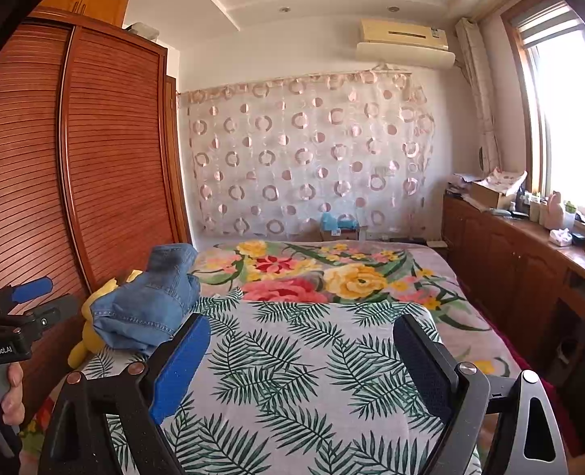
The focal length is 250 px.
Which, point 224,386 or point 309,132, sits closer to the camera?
point 224,386

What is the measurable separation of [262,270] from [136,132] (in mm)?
965

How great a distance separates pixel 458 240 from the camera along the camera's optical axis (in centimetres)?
167.3

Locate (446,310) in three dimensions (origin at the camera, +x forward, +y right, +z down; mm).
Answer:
(788, 581, 269)

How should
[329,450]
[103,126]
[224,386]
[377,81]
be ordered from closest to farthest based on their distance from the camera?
[329,450] < [224,386] < [103,126] < [377,81]

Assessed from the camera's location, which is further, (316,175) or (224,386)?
(316,175)

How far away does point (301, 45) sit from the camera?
1.707 metres

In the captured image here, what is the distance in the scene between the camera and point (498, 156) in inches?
54.34

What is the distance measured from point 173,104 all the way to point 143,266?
167.4cm

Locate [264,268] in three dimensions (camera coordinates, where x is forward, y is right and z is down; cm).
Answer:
(126.3, -14.4, 15.9)

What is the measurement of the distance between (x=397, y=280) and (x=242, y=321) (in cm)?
81.5

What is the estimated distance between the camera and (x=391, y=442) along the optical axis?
204 mm

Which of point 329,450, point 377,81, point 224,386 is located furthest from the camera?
point 377,81

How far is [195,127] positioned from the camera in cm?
202.9

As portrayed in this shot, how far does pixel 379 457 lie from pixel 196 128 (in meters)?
2.434

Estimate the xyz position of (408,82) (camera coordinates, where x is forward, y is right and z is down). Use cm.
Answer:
(165.0, 95.2, -131.9)

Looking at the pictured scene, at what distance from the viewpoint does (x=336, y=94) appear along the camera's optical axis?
180.1 centimetres

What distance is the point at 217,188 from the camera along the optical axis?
2182 mm

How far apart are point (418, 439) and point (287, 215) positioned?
2029 millimetres

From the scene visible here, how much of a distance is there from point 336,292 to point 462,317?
528mm

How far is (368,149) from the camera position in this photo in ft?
6.227

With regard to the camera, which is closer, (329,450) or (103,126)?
(329,450)

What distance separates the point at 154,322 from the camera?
37.5 centimetres
